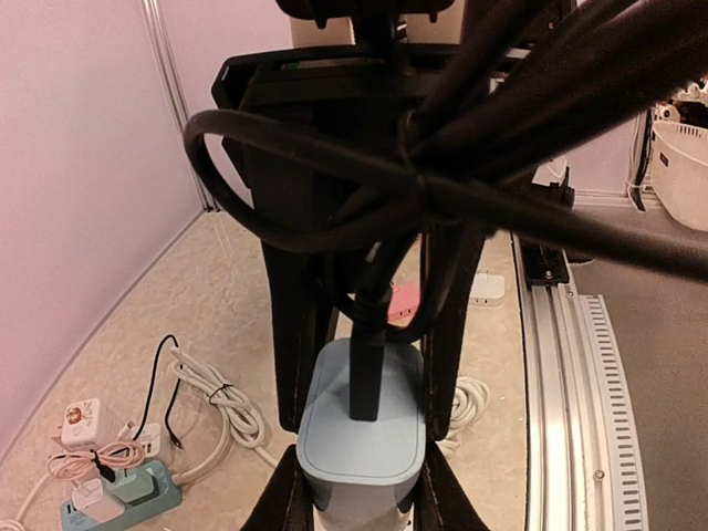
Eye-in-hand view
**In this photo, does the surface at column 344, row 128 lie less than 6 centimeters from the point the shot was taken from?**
no

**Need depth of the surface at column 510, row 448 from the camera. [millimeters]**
about 355 millimeters

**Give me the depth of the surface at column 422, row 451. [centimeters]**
about 7.7 centimeters

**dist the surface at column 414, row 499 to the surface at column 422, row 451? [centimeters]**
about 2.0 centimeters

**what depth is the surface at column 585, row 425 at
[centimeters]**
about 35.0 centimeters

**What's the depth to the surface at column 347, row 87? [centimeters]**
about 8.8 centimeters

